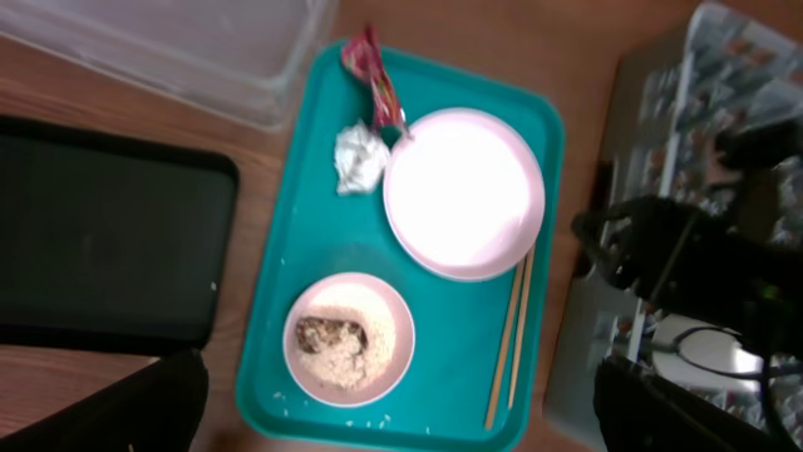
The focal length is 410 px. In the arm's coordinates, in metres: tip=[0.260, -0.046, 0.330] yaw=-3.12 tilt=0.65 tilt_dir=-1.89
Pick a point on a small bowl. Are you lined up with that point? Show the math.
Small bowl: at (346, 399)
Spot straight below the gripper: (321, 306)
Offset right in the image ≈ 0.025 m
Offset up in the image ≈ -0.085 m
Image right, in the arm's axes = (cos(yaw), sin(yaw)) = (cos(-3.12), sin(-3.12)) = (-1.000, -0.022)
Image up, in the arm's axes = (-sin(yaw), cos(yaw)) = (0.022, -1.000)
Move = offset right × image right + offset up × image up = 0.025 × (-1.000, -0.022) + (-0.085) × (0.022, -1.000) = (-0.027, 0.084) m
Goal = tip + move = (0.260, -0.046) + (-0.027, 0.084) = (0.233, 0.038) m
Distance to move = √((-0.027)² + 0.084²) = 0.088 m
Lined up (within 0.02 m)? 0.088 ≥ 0.02, so no
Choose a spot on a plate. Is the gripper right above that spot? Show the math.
Plate: at (464, 181)
Spot straight below the gripper: (321, 306)
Offset right in the image ≈ 0.154 m
Offset up in the image ≈ 0.140 m
Image right, in the arm's axes = (cos(yaw), sin(yaw)) = (cos(-3.12), sin(-3.12)) = (-1.000, -0.022)
Image up, in the arm's axes = (-sin(yaw), cos(yaw)) = (0.022, -1.000)
Move = offset right × image right + offset up × image up = 0.154 × (-1.000, -0.022) + 0.140 × (0.022, -1.000) = (-0.151, -0.143) m
Goal = tip + move = (0.260, -0.046) + (-0.151, -0.143) = (0.109, -0.189) m
Distance to move = √((-0.151)² + (-0.143)²) = 0.208 m
Lined up (within 0.02 m)? 0.208 ≥ 0.02, so no
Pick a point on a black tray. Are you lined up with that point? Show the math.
Black tray: at (118, 202)
Spot straight below the gripper: (321, 306)
Offset right in the image ≈ -0.193 m
Offset up in the image ≈ 0.095 m
Image right, in the arm's axes = (cos(yaw), sin(yaw)) = (cos(-3.12), sin(-3.12)) = (-1.000, -0.022)
Image up, in the arm's axes = (-sin(yaw), cos(yaw)) = (0.022, -1.000)
Move = offset right × image right + offset up × image up = -0.193 × (-1.000, -0.022) + 0.095 × (0.022, -1.000) = (0.195, -0.091) m
Goal = tip + move = (0.260, -0.046) + (0.195, -0.091) = (0.455, -0.137) m
Distance to move = √(0.195² + (-0.091)²) = 0.215 m
Lined up (within 0.02 m)? 0.215 ≥ 0.02, so no
